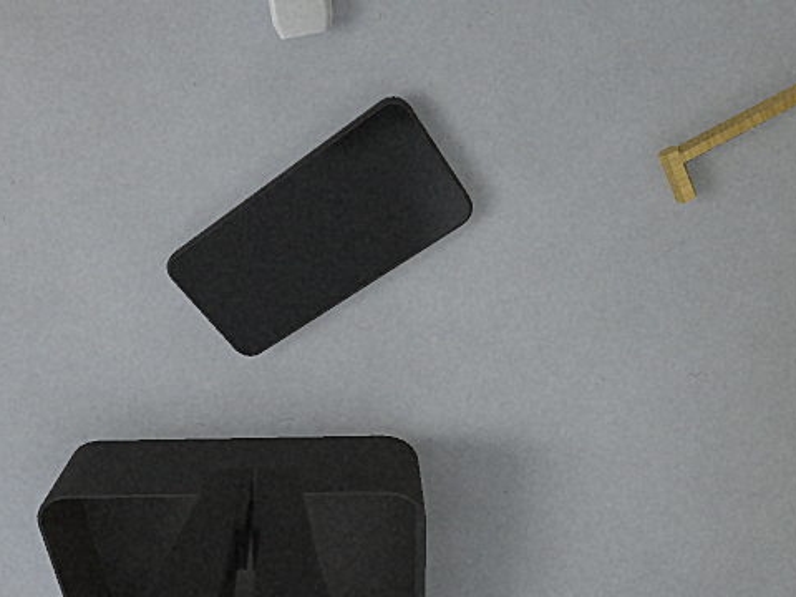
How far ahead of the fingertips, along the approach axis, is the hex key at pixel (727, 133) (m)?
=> About 0.168 meters.
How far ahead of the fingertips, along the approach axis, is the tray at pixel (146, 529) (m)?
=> About 0.218 meters.
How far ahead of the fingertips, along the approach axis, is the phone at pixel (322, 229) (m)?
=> About 0.185 meters.
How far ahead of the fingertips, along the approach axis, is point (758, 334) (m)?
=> About 0.182 meters.
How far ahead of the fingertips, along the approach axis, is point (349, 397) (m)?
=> About 0.202 meters.
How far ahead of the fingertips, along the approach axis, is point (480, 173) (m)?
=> About 0.185 meters.
